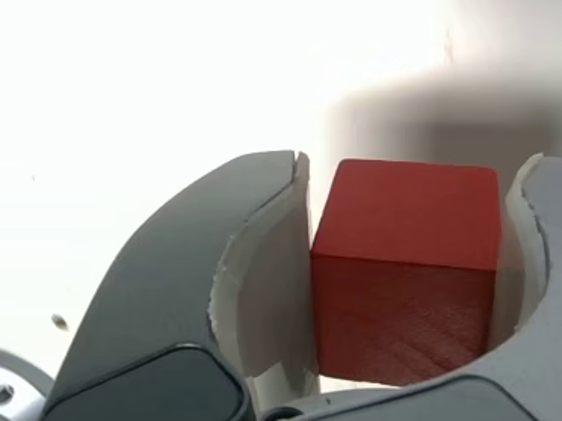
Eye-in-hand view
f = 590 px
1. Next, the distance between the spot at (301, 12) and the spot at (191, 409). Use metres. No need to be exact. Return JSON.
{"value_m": 0.16}
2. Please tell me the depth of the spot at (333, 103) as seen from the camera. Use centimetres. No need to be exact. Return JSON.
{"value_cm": 22}
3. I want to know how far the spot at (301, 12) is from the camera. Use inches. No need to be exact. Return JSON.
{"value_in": 8}
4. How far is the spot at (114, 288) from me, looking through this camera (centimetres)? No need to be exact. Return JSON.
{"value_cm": 8}
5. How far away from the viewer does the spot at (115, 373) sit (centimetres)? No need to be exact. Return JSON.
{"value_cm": 7}
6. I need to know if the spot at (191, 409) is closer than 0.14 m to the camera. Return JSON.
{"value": true}
